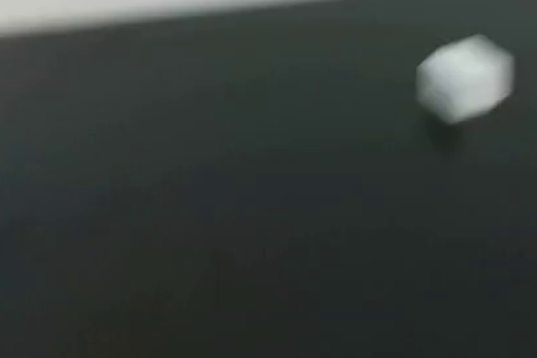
To grasp the white cube at (466,78), the gripper must open about 4.9 centimeters.
From the look of it, the white cube at (466,78) is 46.1 centimeters from the camera.
